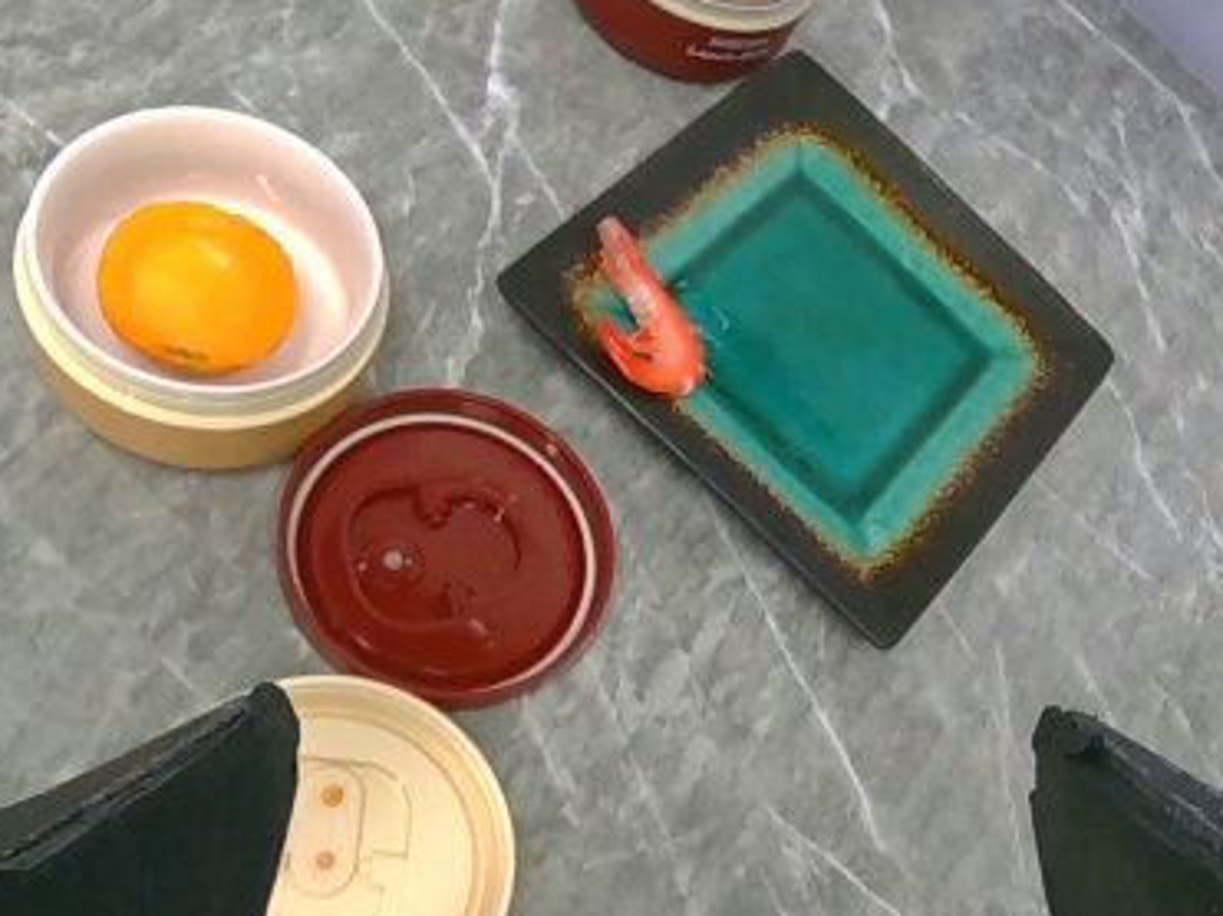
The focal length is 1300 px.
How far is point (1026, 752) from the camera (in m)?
0.53
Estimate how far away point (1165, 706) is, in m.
0.56
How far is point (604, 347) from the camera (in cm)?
49.2
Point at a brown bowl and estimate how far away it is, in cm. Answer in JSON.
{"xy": [674, 24], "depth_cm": 55.5}
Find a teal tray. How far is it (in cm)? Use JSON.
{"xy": [901, 370], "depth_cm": 56.2}
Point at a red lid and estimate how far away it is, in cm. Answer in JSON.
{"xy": [440, 528], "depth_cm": 46.5}
